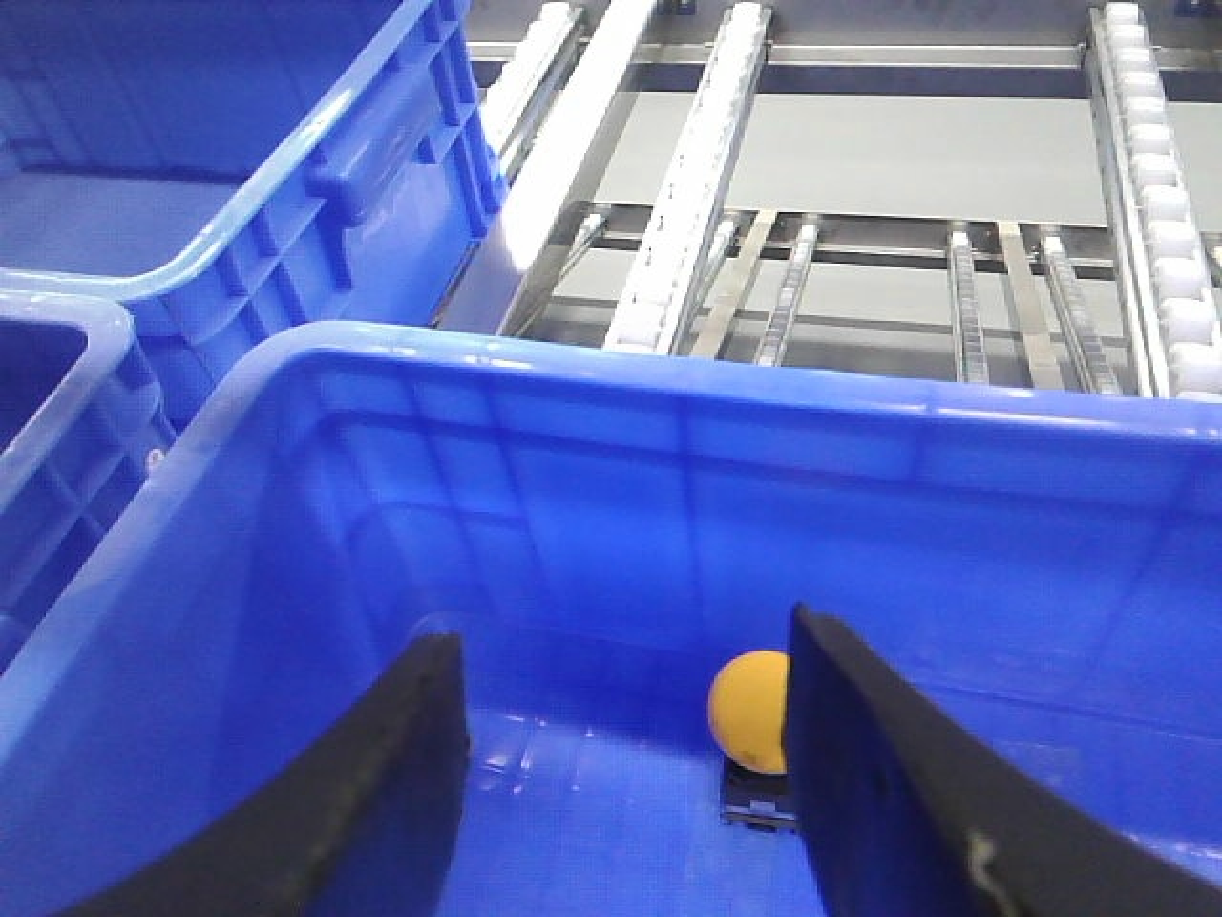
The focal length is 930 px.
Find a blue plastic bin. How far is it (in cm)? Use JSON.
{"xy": [243, 123], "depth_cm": 63.9}
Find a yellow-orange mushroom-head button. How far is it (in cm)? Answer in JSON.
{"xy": [749, 688], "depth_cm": 28.9}
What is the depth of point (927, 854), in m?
0.07
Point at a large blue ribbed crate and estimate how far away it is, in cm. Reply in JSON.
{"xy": [83, 421], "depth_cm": 29.7}
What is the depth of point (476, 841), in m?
0.34
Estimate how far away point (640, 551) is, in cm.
33.5
